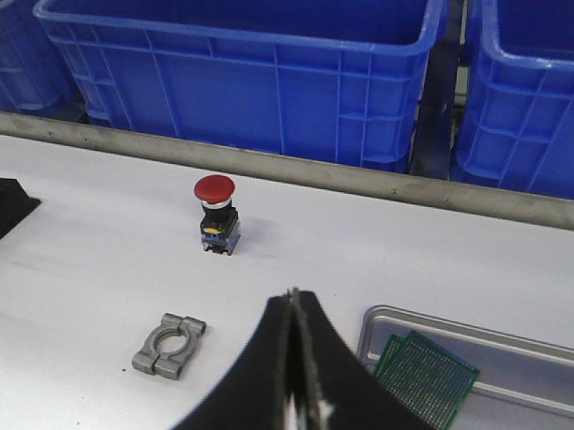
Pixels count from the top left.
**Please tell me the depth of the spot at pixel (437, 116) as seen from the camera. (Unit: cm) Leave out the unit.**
57.4

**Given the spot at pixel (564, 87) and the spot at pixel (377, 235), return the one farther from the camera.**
spot at pixel (377, 235)

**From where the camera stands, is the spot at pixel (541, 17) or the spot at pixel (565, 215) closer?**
spot at pixel (565, 215)

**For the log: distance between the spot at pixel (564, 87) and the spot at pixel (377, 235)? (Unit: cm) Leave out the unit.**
21.3

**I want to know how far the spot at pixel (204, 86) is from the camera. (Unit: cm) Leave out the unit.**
50.7

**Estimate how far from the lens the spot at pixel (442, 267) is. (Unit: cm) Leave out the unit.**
45.4

